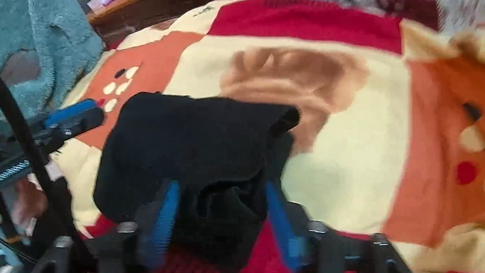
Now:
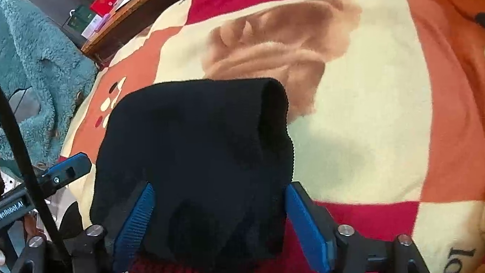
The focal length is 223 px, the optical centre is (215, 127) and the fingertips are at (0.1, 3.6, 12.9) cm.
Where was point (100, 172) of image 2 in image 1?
[106, 157]
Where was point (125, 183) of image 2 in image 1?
[131, 172]
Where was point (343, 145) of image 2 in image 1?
[329, 182]
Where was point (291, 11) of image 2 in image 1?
[311, 59]
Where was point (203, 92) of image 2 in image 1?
[225, 109]
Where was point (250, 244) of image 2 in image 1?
[246, 243]
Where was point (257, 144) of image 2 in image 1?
[263, 164]
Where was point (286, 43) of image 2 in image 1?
[301, 86]
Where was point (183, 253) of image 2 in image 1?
[181, 245]
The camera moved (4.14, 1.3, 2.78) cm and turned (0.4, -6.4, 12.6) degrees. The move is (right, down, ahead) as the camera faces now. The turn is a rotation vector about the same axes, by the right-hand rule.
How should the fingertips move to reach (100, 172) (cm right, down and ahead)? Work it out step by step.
Same point in image 1: (106, 157)
Lens distortion: too large to triangulate
Estimated depth ≈ 20.1 cm
Right of the camera ≈ -11.7 cm
Down from the camera ≈ 4.5 cm
From the fingertips = (right, down, depth) − fingertips = (-11.7, 4.5, 20.1) − (0.1, 3.6, 12.9) = (-11.8, 0.9, 7.2) cm
Between the fingers? no
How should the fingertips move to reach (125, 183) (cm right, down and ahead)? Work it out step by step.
Same point in image 1: (131, 172)
Lens distortion: too large to triangulate
Estimated depth ≈ 17.9 cm
Right of the camera ≈ -8.0 cm
Down from the camera ≈ 4.9 cm
From the fingertips = (right, down, depth) − fingertips = (-8.0, 4.9, 17.9) − (0.1, 3.6, 12.9) = (-8.1, 1.3, 5.0) cm
Between the fingers? no
